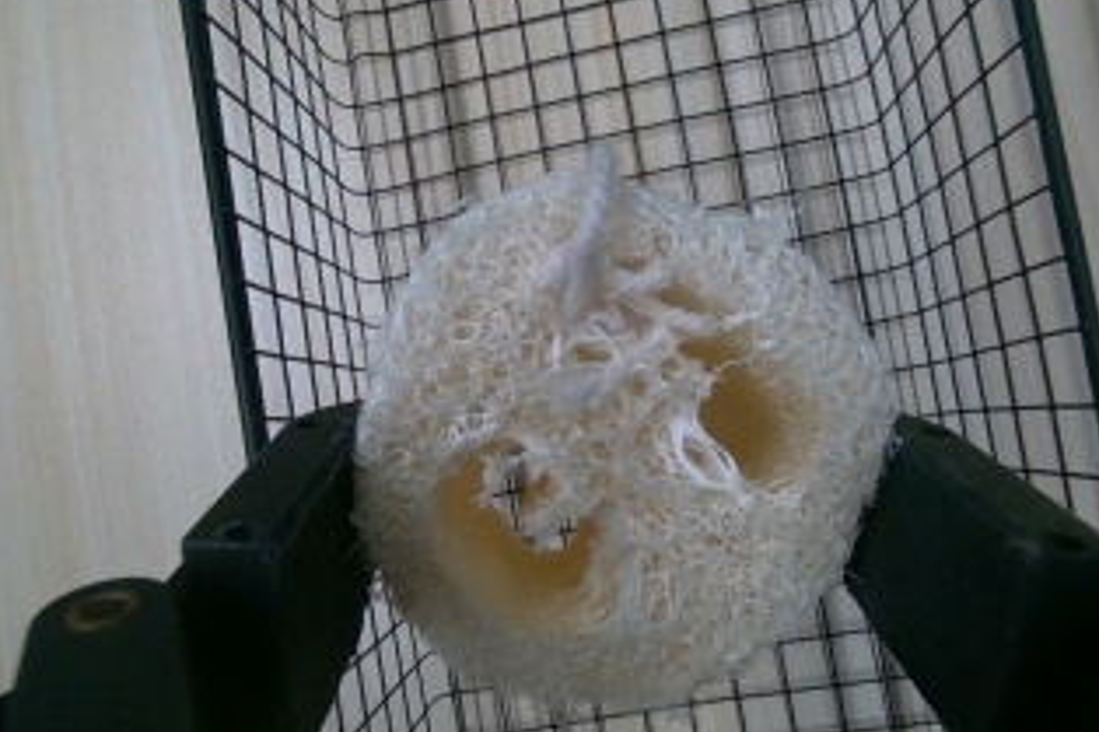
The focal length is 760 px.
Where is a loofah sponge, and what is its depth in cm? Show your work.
Pixel: (631, 408)
Opposite edges: (505, 689), (716, 216)
Apparent span = sqrt((716 - 505)^2 + (689 - 216)^2) = 518 px
Real span: about 5.5 cm
Distance from the camera = focal length * real span / apparent span = 760 * 5.5 / 518 = 8.1 cm
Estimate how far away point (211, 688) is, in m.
0.070
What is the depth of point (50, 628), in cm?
6.1
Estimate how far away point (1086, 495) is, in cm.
19.4
